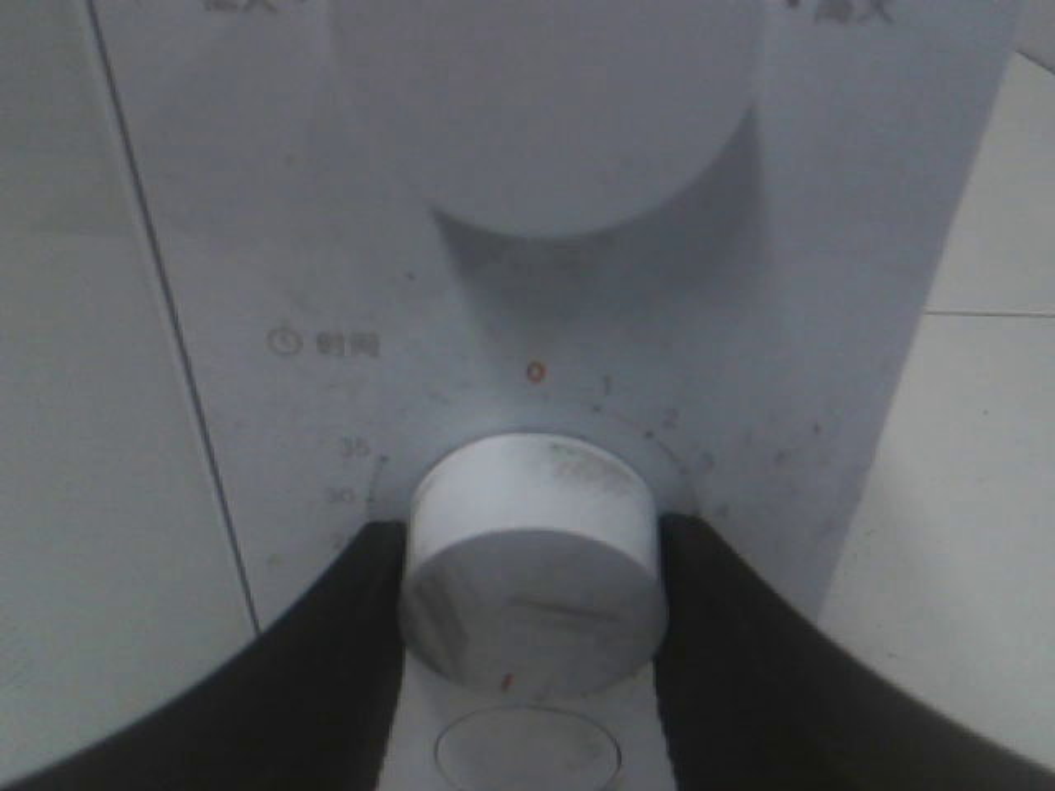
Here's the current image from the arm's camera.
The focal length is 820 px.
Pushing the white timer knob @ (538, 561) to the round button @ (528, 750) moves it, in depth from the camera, farther
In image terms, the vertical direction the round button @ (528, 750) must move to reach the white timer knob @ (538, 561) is up.
